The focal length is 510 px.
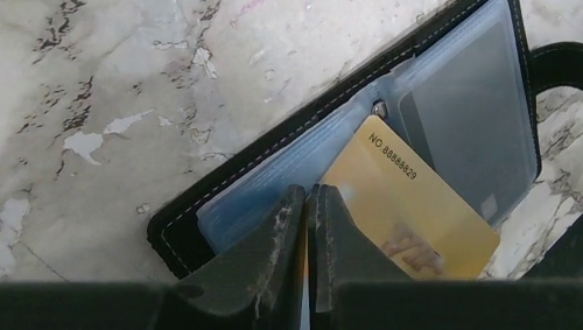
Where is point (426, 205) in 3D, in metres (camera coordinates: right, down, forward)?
(0.047, 0.014, 0.175)

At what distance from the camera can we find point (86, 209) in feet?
0.419

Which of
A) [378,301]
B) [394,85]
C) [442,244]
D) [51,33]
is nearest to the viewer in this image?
[378,301]

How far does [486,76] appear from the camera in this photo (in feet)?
0.611

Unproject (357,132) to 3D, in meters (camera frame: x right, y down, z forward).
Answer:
(0.021, -0.010, 0.159)

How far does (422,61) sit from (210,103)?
0.075 meters

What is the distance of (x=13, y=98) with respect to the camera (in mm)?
112

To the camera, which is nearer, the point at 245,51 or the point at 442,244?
the point at 245,51

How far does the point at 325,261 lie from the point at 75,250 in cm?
7.1

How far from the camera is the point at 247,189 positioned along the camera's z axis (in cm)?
14.7

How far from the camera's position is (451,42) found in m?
0.171

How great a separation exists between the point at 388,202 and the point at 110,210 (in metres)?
0.086

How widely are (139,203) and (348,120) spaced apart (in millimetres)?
65

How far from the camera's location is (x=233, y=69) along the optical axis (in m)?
0.136

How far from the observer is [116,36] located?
0.118 meters

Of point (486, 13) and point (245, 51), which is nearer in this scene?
point (245, 51)

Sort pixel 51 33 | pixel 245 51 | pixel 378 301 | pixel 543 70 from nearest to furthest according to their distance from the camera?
pixel 378 301 < pixel 51 33 < pixel 245 51 < pixel 543 70

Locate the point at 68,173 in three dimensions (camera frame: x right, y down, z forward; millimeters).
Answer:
(-52, 2, 123)

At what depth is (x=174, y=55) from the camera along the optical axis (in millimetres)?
127

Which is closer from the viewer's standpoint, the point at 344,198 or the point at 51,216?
the point at 51,216

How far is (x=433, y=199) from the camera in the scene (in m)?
0.176

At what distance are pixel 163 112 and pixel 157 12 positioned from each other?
25 millimetres
